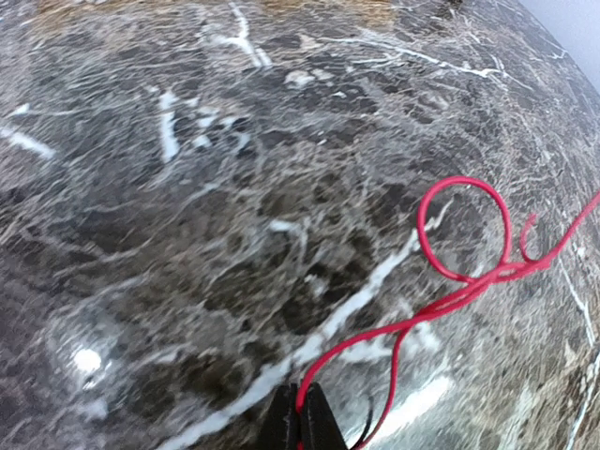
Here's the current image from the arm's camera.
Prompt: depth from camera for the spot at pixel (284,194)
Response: 12.6cm

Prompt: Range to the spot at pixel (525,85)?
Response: 23.4cm

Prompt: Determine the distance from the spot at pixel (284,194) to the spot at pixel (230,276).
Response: 3.9cm

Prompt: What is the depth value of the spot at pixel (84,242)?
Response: 10.0cm

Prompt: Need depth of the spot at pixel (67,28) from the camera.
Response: 13.7cm

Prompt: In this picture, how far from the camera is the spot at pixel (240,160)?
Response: 12.7cm

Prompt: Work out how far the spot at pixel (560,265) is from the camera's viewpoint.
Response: 15.3cm

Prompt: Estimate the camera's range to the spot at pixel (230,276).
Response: 10.9cm

